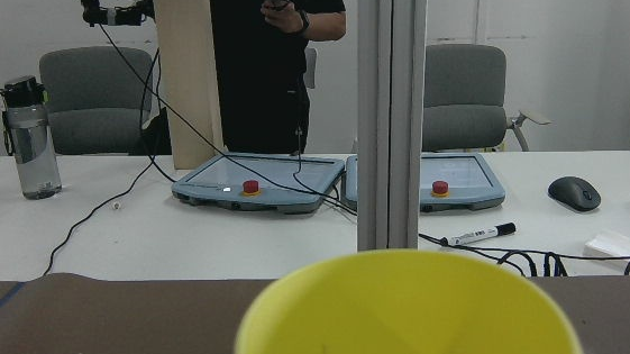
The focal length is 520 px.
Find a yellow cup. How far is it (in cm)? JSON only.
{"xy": [385, 327], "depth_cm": 16.1}
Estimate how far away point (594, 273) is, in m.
0.762
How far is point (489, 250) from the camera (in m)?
0.838
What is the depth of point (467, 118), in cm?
215.4
